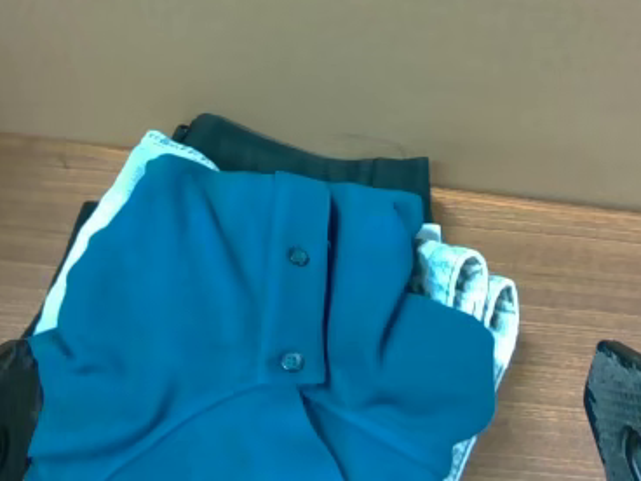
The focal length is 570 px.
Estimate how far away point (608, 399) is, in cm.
8.8
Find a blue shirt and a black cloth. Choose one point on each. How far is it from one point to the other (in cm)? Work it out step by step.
Blue shirt: at (244, 356), depth ~ 28.1 cm
Black cloth: at (237, 149), depth ~ 45.6 cm
Offset in the image plane ~ 11.3 cm
Depth offset = 45.6 - 28.1 = 17.5 cm
Distance = sqrt(offset in the image plane**2 + depth offset**2) = sqrt(11.3**2 + 17.5**2) = 20.8 cm
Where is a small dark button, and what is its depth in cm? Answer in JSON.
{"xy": [300, 257], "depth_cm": 32.5}
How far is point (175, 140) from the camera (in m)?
0.468
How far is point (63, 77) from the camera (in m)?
0.474
